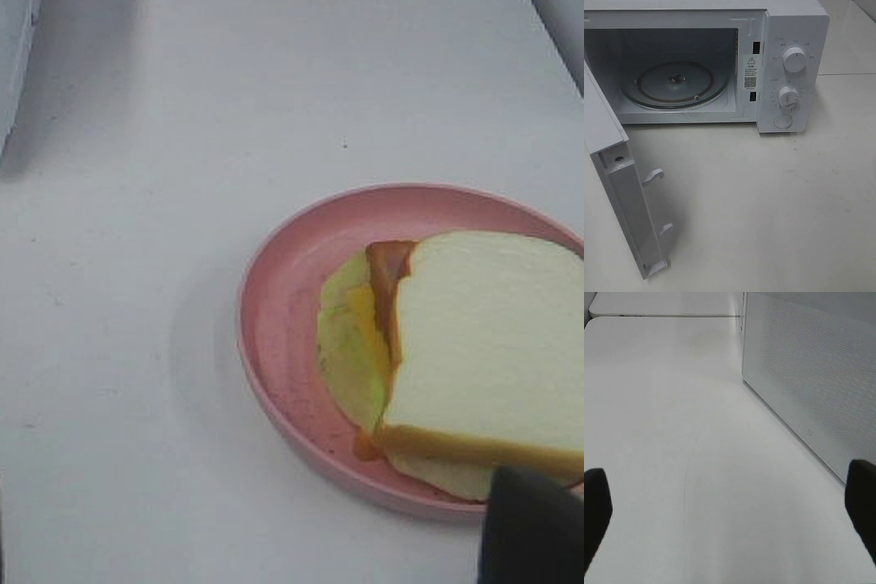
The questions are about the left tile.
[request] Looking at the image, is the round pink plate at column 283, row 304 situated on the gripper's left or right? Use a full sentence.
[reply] Relative to the gripper, the round pink plate at column 283, row 304 is on the right.
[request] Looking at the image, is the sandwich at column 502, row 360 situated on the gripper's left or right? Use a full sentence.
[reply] Relative to the gripper, the sandwich at column 502, row 360 is on the right.
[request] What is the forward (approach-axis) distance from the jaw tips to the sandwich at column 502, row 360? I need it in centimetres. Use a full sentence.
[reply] Along where the gripper points, the separation between its tips and the sandwich at column 502, row 360 is 23.8 cm.
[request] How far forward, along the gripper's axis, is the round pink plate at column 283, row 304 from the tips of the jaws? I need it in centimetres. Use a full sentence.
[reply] Depth-wise, along the approach, the round pink plate at column 283, row 304 lies in front of the fingers by 32.1 cm.
